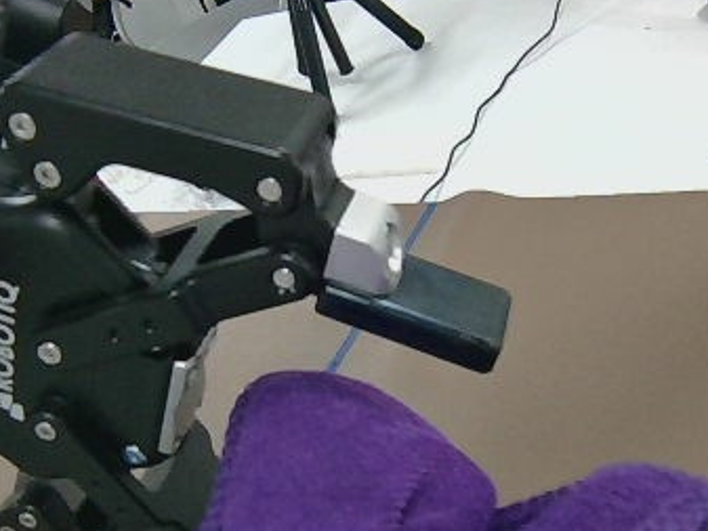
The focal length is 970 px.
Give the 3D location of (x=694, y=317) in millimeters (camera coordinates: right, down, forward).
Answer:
(230, 36, 653)

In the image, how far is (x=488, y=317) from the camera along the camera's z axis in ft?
0.773

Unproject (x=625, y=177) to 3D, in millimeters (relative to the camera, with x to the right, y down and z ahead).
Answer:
(274, -89, 985)

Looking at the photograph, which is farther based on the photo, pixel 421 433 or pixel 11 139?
pixel 11 139

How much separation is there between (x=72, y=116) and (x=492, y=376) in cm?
51.3

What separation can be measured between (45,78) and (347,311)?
0.282 feet

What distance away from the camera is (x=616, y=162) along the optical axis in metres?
1.008

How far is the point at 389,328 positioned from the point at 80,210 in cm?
7.8

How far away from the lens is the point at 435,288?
9.28 inches

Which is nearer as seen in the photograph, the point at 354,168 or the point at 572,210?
the point at 572,210

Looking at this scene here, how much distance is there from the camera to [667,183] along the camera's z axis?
3.113ft

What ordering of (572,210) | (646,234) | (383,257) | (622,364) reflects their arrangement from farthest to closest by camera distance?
1. (572,210)
2. (646,234)
3. (622,364)
4. (383,257)

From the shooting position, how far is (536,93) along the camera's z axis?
1.181 m

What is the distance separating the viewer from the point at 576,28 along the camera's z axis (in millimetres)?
1263

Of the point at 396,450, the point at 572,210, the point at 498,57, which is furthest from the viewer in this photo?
the point at 498,57

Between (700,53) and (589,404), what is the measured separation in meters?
0.613

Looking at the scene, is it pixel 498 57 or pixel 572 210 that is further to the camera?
pixel 498 57

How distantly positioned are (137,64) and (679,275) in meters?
0.543

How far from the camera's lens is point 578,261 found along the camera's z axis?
0.749 meters

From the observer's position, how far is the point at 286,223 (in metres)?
0.222

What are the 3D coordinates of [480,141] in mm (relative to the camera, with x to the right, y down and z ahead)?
(148, -145, 1152)

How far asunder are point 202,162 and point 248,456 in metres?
0.065

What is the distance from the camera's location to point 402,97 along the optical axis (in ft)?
4.311
